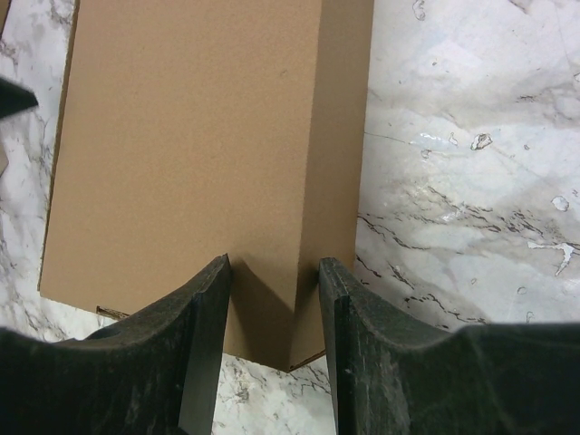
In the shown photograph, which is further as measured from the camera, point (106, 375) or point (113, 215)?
point (113, 215)

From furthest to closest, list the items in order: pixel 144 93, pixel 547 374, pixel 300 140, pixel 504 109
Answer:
1. pixel 144 93
2. pixel 504 109
3. pixel 300 140
4. pixel 547 374

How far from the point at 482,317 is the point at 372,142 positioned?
0.326ft

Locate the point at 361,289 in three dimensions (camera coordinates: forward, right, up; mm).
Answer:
(104, 20, -21)

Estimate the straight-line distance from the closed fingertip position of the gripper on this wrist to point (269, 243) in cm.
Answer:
1.2

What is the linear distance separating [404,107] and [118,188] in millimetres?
158

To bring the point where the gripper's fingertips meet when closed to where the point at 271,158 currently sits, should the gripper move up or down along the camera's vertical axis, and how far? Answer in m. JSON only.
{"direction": "up", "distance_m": 0.043}

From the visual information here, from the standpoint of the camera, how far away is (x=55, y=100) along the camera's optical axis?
358 millimetres

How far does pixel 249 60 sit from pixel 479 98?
0.108 metres

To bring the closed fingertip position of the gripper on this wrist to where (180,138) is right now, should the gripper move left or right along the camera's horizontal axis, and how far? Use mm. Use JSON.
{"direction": "left", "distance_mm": 47}

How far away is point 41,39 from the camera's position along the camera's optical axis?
0.387 meters

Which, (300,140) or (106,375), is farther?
(300,140)

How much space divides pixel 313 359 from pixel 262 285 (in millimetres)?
41

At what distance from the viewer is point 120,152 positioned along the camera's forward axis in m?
0.195

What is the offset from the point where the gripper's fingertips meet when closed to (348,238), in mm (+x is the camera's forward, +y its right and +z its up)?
(29, 35, 8)

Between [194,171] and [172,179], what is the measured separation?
0.048ft

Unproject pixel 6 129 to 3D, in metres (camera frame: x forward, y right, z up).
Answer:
(0.407, -0.329, 0.104)

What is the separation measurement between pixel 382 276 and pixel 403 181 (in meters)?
0.049

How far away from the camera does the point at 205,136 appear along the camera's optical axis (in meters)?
0.165

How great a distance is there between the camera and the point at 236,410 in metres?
0.215

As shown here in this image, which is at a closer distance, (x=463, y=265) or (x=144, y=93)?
(x=463, y=265)

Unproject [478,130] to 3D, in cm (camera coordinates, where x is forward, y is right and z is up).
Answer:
(16.5, 8.7, 4.1)

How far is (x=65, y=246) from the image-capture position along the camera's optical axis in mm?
213

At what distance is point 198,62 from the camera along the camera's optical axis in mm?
171

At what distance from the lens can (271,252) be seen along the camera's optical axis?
0.141 metres

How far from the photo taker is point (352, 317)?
0.085 m

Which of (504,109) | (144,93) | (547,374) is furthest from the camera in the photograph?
(144,93)
